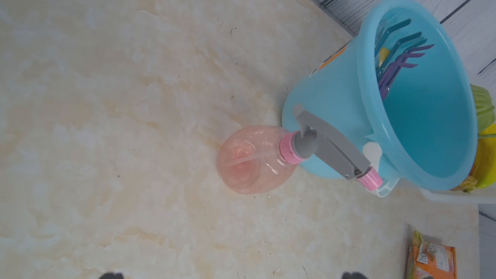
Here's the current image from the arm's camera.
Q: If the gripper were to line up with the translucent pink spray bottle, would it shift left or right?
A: right
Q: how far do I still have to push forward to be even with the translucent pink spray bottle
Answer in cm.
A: 16.3 centimeters
